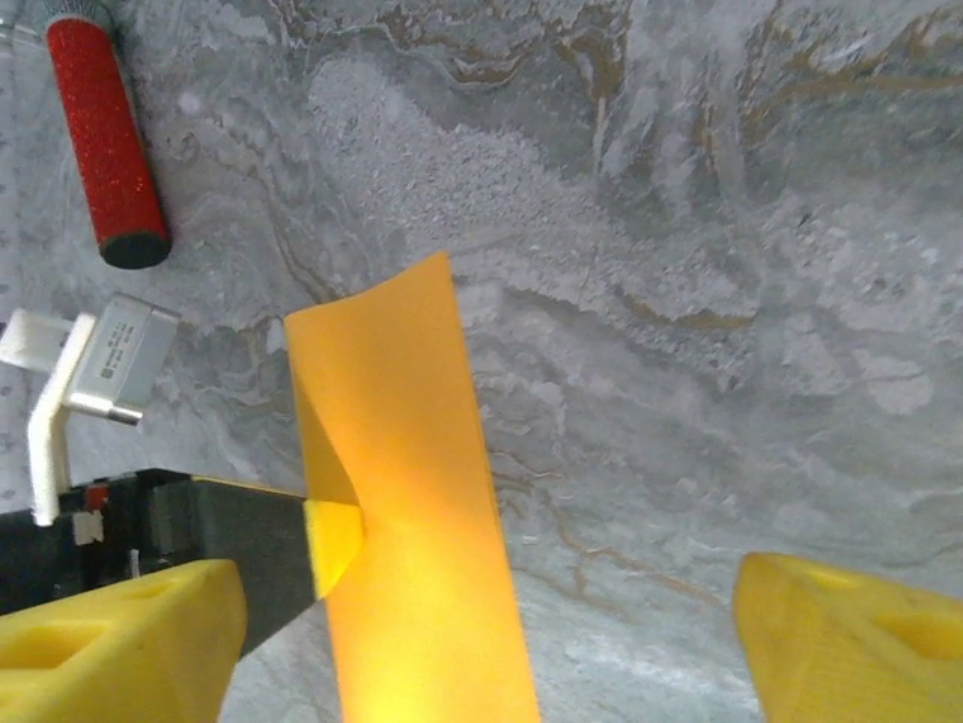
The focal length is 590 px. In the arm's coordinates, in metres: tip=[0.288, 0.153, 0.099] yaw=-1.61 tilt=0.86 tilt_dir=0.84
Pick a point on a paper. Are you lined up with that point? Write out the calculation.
Paper: pixel (413, 576)
Where the gripper would land if lowered vertically: (700, 504)
Offset right in the picture ~ -0.113 m
Offset up in the picture ~ -0.038 m
Picture right, in the arm's axes = (cos(yaw), sin(yaw)) = (cos(-1.61), sin(-1.61)) = (-0.039, -0.999)
Picture up, in the arm's axes = (-sin(yaw), cos(yaw)) = (0.999, -0.039)
Move = offset right * picture right + offset up * picture up = -0.113 * (-0.039, -0.999) + (-0.038) * (0.999, -0.039) = (-0.034, 0.114) m
Target = tip + move = (0.288, 0.153) + (-0.034, 0.114) = (0.254, 0.267) m
Distance to move = sqrt((-0.034)**2 + 0.114**2) = 0.119 m
Lined up (within 0.02 m)? 0.119 >= 0.02, so no
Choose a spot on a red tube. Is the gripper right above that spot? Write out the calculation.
Red tube: pixel (131, 234)
Where the gripper would land if lowered vertically: (700, 504)
Offset right in the picture ~ -0.328 m
Offset up in the picture ~ 0.134 m
Picture right, in the arm's axes = (cos(yaw), sin(yaw)) = (cos(-1.61), sin(-1.61)) = (-0.039, -0.999)
Picture up, in the arm's axes = (-sin(yaw), cos(yaw)) = (0.999, -0.039)
Move = offset right * picture right + offset up * picture up = -0.328 * (-0.039, -0.999) + 0.134 * (0.999, -0.039) = (0.147, 0.322) m
Target = tip + move = (0.288, 0.153) + (0.147, 0.322) = (0.435, 0.475) m
Distance to move = sqrt(0.147**2 + 0.322**2) = 0.354 m
Lined up (within 0.02 m)? 0.354 >= 0.02, so no
